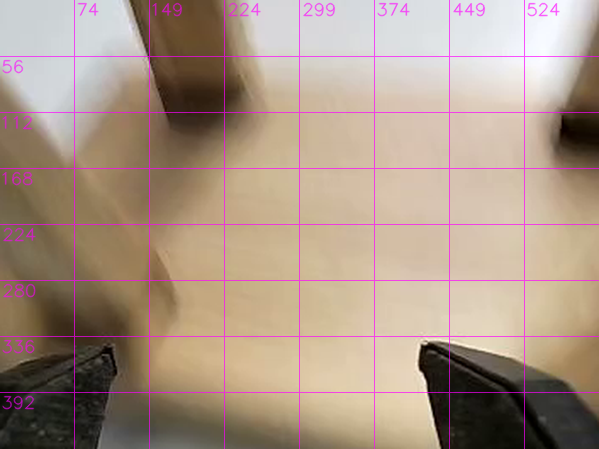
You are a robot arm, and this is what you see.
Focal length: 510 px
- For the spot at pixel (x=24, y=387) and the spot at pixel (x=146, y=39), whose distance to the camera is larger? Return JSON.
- {"value": "spot at pixel (x=146, y=39)"}
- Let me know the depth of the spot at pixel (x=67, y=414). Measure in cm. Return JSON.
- {"value_cm": 7.3}
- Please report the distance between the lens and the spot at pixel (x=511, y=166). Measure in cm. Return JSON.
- {"value_cm": 19.7}
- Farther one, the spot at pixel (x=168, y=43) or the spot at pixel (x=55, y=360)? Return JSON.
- {"value": "spot at pixel (x=168, y=43)"}
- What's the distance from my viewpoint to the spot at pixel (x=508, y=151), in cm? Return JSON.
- {"value_cm": 20.2}
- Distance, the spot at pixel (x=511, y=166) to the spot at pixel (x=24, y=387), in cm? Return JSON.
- {"value_cm": 17.8}
